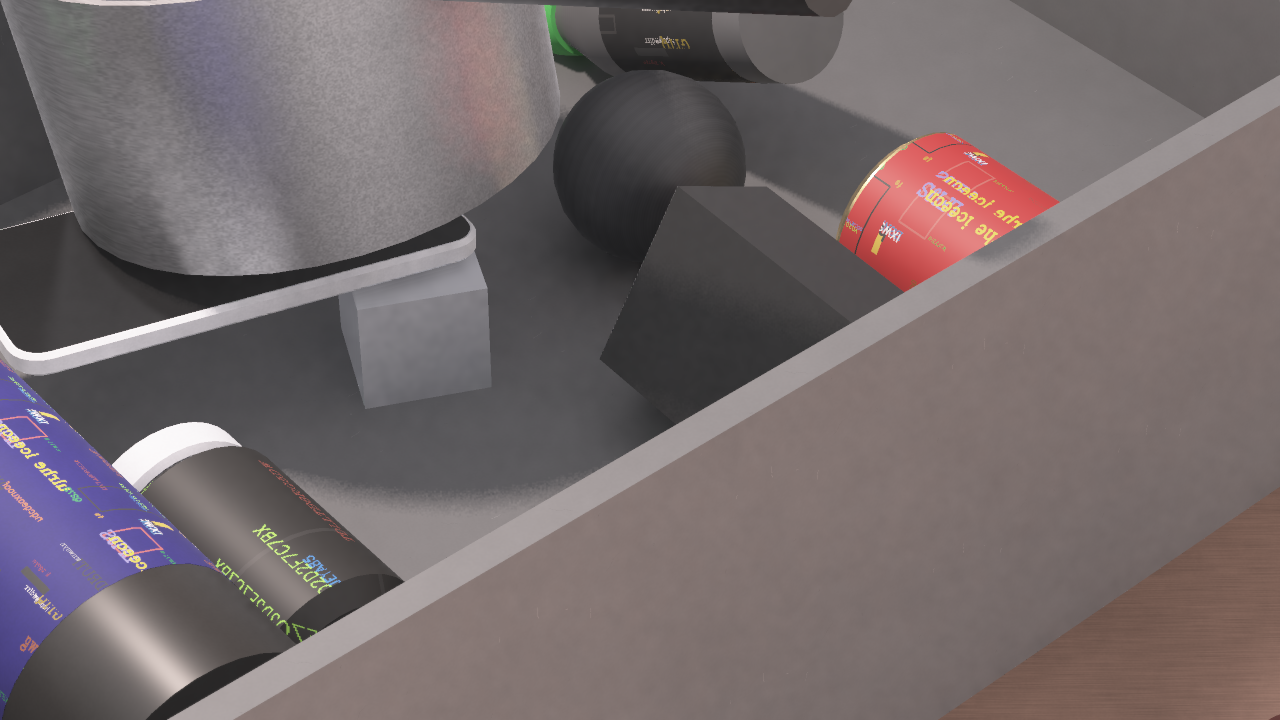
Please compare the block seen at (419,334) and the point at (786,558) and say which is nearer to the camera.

point at (786,558)

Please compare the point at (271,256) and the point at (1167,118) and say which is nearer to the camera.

point at (271,256)

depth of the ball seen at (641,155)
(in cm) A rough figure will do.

100

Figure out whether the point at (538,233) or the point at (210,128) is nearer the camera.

point at (210,128)

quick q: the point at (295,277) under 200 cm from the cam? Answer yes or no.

yes

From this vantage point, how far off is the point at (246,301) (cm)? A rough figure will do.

94

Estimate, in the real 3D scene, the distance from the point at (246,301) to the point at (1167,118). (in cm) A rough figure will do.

37

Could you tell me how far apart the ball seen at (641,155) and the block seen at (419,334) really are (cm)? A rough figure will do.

10

